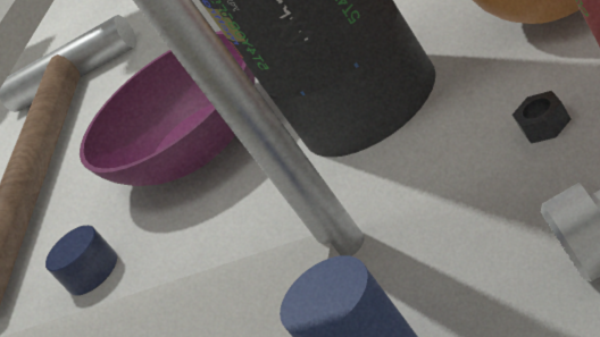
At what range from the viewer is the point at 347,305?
1.223 ft

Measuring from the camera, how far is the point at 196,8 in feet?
1.344

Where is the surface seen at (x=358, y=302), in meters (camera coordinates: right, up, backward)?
(0.020, -0.045, -0.371)

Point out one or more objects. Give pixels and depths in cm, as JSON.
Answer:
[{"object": "hammer", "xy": [32, 157], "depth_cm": 69.0}, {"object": "bowl", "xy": [156, 124], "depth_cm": 64.9}, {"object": "cylinder", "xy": [355, 334], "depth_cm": 37.3}, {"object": "nut", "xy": [541, 117], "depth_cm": 45.1}]

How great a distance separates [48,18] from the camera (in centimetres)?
96.0

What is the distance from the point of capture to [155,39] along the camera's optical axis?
781 millimetres

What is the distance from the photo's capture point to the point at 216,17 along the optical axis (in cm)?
50.0

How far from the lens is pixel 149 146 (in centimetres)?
64.0

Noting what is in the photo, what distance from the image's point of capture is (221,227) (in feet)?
1.784

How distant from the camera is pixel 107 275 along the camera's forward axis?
567 millimetres
